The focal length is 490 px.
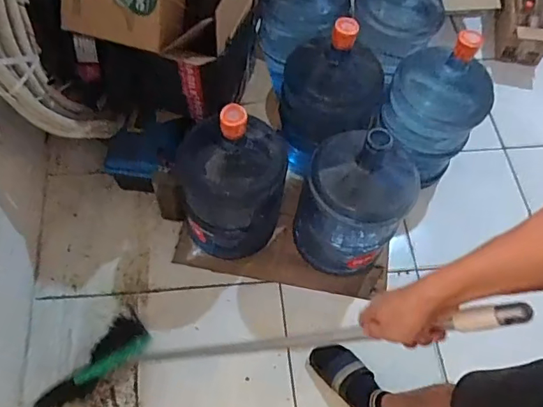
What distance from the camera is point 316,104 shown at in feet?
4.14

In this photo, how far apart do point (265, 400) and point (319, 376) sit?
0.497 ft

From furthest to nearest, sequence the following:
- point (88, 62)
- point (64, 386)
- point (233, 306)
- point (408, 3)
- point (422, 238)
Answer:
point (422, 238)
point (408, 3)
point (233, 306)
point (88, 62)
point (64, 386)

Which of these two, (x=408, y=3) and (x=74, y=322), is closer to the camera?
(x=74, y=322)

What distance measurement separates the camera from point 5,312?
109.1 centimetres

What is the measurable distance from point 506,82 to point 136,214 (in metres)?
1.34

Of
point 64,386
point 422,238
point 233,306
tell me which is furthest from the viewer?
point 422,238

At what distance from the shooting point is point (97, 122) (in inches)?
46.07

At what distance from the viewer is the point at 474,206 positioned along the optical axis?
1669 mm

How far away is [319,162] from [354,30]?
31.7 centimetres

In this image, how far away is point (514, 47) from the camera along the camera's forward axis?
5.923ft

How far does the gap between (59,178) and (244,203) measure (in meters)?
0.67

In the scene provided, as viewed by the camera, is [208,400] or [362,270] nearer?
[208,400]

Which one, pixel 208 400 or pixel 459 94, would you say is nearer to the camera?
pixel 208 400

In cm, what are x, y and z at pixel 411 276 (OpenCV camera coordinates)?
(40.2, 21.2, 143.6)

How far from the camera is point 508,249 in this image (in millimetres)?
435

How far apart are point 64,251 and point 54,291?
119 millimetres

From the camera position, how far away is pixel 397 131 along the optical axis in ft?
4.46

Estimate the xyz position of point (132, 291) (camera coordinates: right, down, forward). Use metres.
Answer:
(-0.379, 0.241, 1.320)

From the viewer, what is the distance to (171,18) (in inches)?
39.46

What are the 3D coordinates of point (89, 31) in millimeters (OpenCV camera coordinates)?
(-374, -352, 1009)

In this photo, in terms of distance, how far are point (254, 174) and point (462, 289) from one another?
27.54 inches

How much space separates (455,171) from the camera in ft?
5.43
